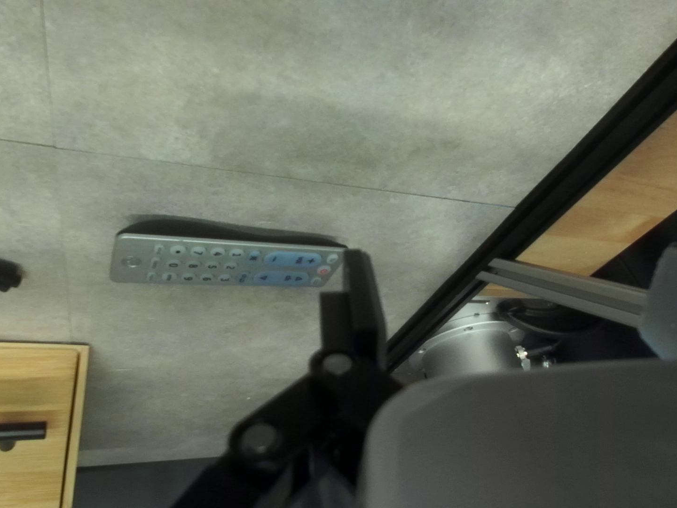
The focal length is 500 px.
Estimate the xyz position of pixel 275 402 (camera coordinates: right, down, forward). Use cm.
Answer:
(-1.4, 3.2, 10.7)

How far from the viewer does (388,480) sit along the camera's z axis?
0.072 meters

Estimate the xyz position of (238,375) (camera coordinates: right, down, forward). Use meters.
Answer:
(-0.107, 0.129, 0.536)

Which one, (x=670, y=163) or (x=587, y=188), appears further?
(x=670, y=163)

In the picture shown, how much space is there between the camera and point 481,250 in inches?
16.07

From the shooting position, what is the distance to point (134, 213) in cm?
30.8

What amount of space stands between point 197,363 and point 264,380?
0.090 meters

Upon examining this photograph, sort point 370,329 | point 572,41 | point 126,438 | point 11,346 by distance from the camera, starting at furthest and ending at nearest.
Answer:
point 126,438 → point 11,346 → point 572,41 → point 370,329

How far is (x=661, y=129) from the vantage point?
13.15 inches

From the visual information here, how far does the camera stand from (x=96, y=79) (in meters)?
0.231

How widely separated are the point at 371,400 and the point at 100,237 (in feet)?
0.904

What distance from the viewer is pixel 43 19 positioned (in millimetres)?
206

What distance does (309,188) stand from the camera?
1.042 feet

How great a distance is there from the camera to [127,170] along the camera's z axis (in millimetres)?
278

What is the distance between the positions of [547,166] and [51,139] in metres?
0.297

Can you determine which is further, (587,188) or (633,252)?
(633,252)

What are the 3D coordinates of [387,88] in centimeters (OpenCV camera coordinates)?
(2.5, -8.6, 26.5)

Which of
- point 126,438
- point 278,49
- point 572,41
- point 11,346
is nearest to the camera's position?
point 278,49

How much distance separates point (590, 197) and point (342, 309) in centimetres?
31.7

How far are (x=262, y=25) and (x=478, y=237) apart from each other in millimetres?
240

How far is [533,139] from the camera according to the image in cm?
31.7
